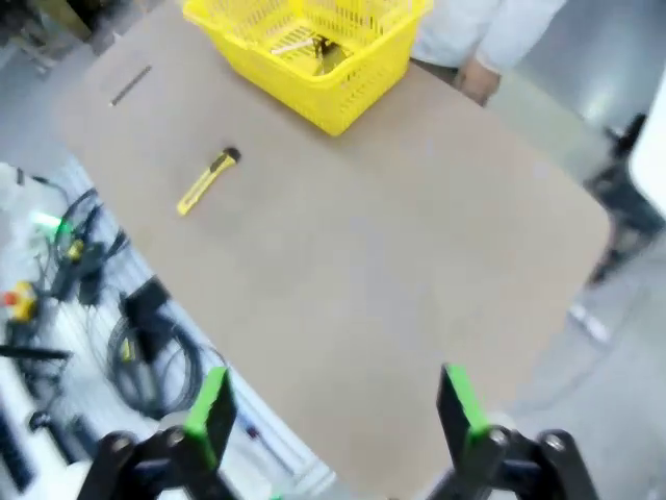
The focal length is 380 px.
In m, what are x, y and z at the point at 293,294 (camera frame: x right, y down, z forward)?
(-0.058, 0.051, 0.555)

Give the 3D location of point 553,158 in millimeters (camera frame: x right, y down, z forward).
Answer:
(1050, -480, 1559)

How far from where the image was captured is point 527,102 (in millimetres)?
1640

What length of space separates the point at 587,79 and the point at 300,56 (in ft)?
6.283

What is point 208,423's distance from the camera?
0.105 metres

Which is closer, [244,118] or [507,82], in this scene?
[244,118]

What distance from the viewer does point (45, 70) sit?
7.164 ft

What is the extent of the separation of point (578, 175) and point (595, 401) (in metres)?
1.042

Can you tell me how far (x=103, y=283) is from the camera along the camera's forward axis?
765mm

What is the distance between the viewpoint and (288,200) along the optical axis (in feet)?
1.947

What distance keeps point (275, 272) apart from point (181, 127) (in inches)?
14.00

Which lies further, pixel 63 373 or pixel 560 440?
pixel 63 373

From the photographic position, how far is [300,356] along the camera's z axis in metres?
0.531

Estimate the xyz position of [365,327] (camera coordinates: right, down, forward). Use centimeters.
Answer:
(4.6, 9.7, 53.0)

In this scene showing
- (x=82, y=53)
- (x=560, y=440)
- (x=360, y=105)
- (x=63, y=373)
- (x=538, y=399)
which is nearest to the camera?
(x=560, y=440)

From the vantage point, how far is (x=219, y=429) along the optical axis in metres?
0.114

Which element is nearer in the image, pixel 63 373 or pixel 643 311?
pixel 63 373

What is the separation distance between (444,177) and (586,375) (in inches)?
51.16

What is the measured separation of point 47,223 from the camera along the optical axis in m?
0.756

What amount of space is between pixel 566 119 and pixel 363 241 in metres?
1.698

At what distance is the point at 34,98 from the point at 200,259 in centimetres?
292.2

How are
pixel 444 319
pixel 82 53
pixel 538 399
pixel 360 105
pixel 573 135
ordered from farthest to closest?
pixel 82 53 → pixel 573 135 → pixel 538 399 → pixel 360 105 → pixel 444 319

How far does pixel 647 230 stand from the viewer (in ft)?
3.389
